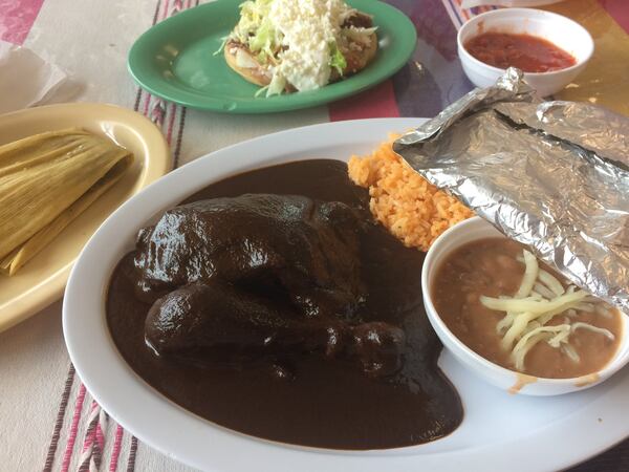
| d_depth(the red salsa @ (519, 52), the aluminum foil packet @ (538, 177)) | 16 cm. |
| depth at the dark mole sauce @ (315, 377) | 48 cm. |
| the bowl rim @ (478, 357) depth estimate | 45 cm. |
